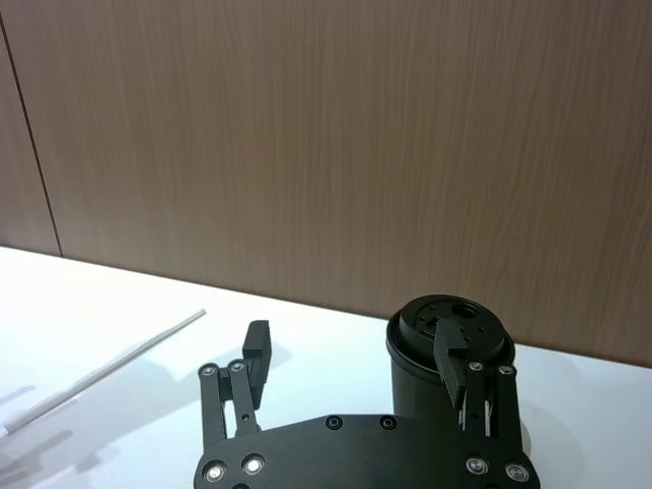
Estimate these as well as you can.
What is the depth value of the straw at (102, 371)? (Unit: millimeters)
Estimated at 387 millimeters.

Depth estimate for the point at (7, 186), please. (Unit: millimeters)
Looks like 608 millimeters.

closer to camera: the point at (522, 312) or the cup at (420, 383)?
The cup at (420, 383), it seems.

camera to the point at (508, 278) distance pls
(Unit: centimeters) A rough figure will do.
42 centimeters from the camera.

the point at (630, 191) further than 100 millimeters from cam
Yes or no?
yes

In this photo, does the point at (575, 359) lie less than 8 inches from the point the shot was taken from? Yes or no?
no

